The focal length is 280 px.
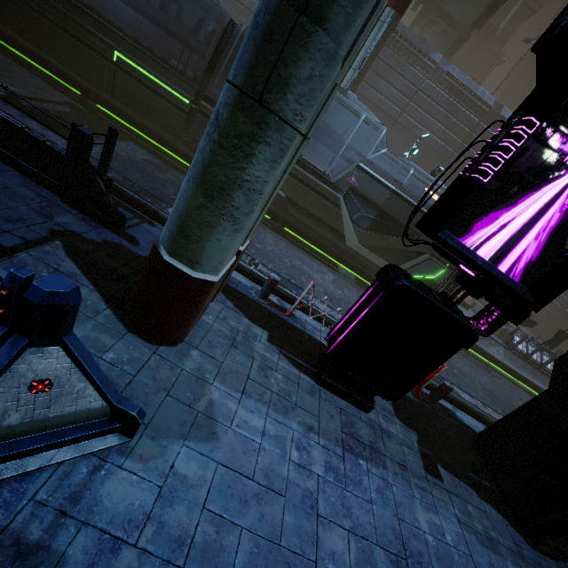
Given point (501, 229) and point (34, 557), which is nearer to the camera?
point (34, 557)

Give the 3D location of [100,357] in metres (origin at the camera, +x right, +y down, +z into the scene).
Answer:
(-2.03, 0.81, 3.15)

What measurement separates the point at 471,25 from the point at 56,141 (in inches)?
1312

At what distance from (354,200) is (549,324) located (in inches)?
1313

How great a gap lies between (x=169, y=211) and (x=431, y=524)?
26.6 feet

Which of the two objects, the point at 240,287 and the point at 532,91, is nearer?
the point at 532,91

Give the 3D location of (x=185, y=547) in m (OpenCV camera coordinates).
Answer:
(-0.80, 2.16, 2.33)

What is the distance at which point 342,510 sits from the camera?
3.32 metres

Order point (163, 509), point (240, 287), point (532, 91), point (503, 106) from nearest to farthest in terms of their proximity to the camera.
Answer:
point (163, 509), point (532, 91), point (240, 287), point (503, 106)

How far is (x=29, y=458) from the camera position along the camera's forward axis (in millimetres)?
2201

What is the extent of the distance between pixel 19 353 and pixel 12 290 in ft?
1.67

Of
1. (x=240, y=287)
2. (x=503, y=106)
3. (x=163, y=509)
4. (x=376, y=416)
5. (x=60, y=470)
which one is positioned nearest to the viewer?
(x=60, y=470)

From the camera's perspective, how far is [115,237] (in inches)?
193

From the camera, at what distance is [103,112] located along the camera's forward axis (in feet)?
41.4

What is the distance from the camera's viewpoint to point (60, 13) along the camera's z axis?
1066cm

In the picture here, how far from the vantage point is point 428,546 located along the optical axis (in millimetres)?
3584

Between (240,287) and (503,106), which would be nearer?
(240,287)

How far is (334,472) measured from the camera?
3.66 meters

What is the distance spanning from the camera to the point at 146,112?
11828mm

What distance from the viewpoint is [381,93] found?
81.0ft

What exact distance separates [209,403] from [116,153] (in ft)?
35.0

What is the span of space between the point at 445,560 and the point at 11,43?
839 inches

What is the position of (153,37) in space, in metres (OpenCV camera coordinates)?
(-11.47, -21.73, 25.06)
